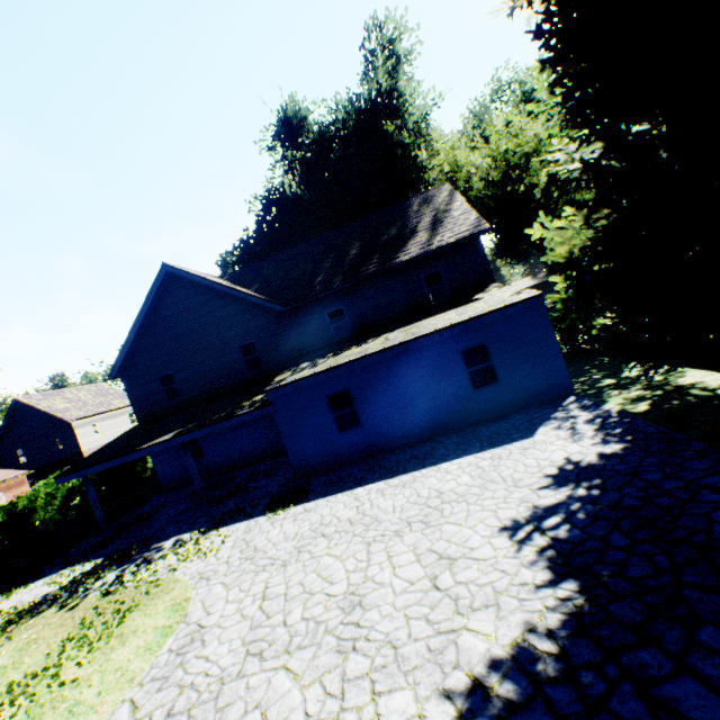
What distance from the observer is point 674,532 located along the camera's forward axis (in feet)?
15.7

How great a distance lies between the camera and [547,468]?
7.59m

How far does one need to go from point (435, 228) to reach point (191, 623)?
17.5 metres

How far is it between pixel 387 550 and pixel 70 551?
14899 millimetres

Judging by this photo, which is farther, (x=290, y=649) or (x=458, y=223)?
(x=458, y=223)

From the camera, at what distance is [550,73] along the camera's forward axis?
7902 mm

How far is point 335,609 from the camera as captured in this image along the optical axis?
5.63m

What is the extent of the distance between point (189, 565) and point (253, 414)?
549cm

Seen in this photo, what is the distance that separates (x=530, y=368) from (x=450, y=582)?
28.1 feet

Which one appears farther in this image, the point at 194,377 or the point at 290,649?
the point at 194,377

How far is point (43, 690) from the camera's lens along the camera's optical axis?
6.22 m

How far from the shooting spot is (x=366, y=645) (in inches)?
187

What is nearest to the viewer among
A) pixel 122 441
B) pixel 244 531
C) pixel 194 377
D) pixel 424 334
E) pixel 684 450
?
pixel 684 450

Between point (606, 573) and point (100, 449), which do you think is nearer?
point (606, 573)

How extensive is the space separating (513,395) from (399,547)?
746 cm

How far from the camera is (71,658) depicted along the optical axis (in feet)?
22.2

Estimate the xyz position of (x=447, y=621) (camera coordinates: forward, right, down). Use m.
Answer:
(4.66, 1.13, 3.39)

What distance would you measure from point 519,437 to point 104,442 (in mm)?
46122

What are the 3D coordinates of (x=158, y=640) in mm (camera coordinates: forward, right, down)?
(6461, -3624, 5038)

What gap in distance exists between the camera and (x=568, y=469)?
286 inches

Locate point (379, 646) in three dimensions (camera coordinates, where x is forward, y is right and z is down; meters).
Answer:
(4.65, 0.25, 3.70)

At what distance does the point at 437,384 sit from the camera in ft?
41.1

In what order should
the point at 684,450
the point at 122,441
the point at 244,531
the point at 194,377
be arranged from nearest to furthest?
the point at 684,450 → the point at 244,531 → the point at 122,441 → the point at 194,377
